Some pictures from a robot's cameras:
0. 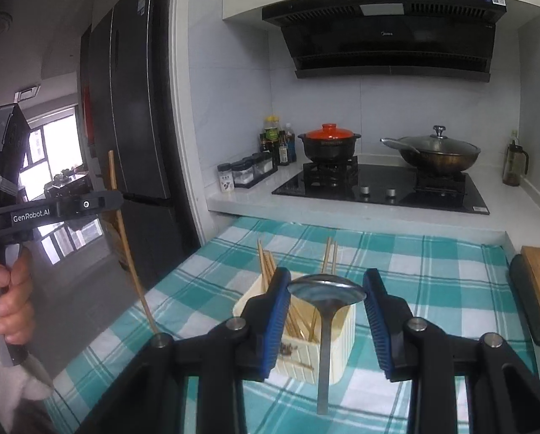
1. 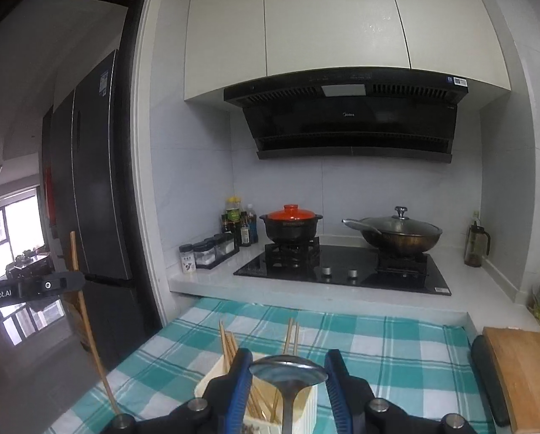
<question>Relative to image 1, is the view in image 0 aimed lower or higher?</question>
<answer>lower</answer>
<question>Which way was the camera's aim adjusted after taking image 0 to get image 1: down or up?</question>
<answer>up</answer>
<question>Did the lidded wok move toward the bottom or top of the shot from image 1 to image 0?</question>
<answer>top</answer>
